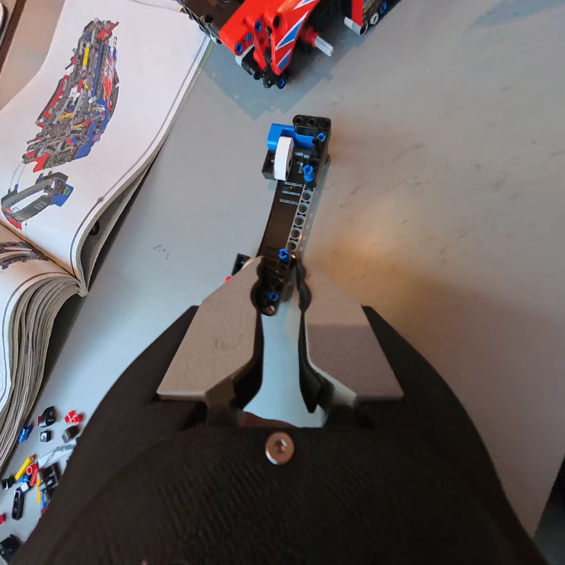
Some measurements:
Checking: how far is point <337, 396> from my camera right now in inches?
2.6 in
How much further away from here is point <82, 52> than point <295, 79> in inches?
2.4 in
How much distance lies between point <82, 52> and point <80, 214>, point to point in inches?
7.4 in
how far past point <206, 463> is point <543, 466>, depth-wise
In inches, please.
2.9 in
